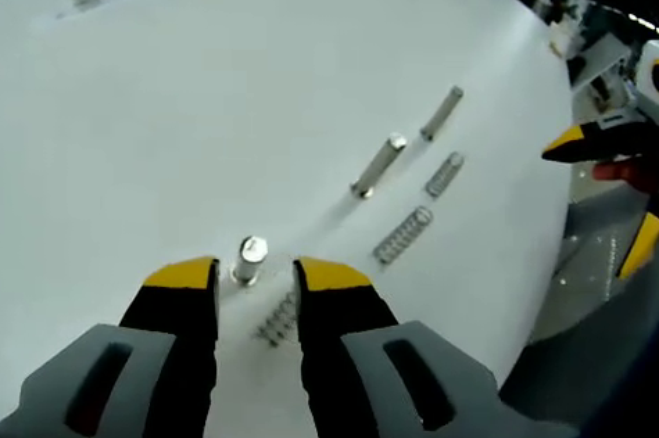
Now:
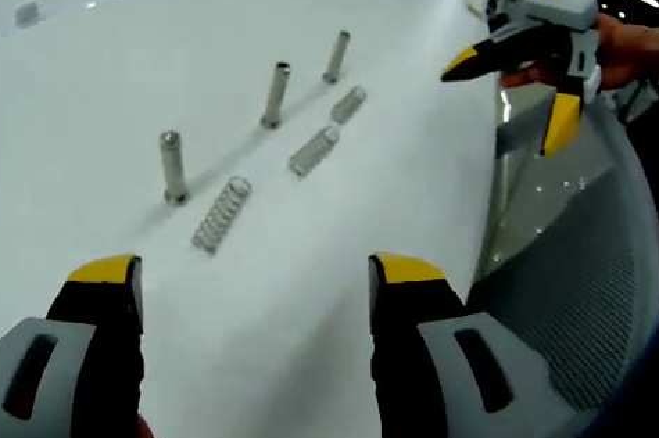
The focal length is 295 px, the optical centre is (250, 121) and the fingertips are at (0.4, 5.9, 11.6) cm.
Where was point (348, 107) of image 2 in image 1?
[444, 177]
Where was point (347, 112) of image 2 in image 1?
[442, 183]
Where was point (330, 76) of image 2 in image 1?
[428, 133]
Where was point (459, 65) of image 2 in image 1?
[562, 146]
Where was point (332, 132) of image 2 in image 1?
[426, 214]
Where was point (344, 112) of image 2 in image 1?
[439, 183]
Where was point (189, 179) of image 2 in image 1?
[259, 256]
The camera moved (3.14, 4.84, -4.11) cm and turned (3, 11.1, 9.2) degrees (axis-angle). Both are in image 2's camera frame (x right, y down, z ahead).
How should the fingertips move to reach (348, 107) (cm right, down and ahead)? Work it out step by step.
Same point in image 1: (444, 177)
Lens distortion: too large to triangulate
Estimated depth ≈ 26.9 cm
Right of the camera ≈ 9.4 cm
Down from the camera ≈ -1.4 cm
Offset = (right, down, depth) − fingertips = (9.4, -1.4, 26.9) − (0.4, 5.9, 11.6) = (9.0, -7.3, 15.3) cm
Is that point where the fingertips would close? no
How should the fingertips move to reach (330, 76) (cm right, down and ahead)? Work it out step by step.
Same point in image 1: (428, 133)
Lens distortion: noticeable, but triangulation still works here
Corrected for the turn = (428, 133) rotated by (-3, -11.1, -9.2) degrees = (359, 125)
Disparity in y = 125 − 76 = 49 px
Pixels from centre = 125 − 121 = 4 px
Depth = (focal length × move down − pixels from centre × move ahead) / disparity = (295 × 4.84 − 4 × (-4.11)) / 49 = (1427.8 − (-16.44)) / 49 = 1444.24 / 49 = 29.5 cm
Right of the camera ≈ 8.4 cm
Down from the camera ≈ -4.7 cm
Offset = (right, down, depth) − fingertips = (8.4, -4.7, 29.5) − (0.4, 5.9, 11.6) = (8.0, -10.6, 17.9) cm
Is that point where the fingertips would close? no
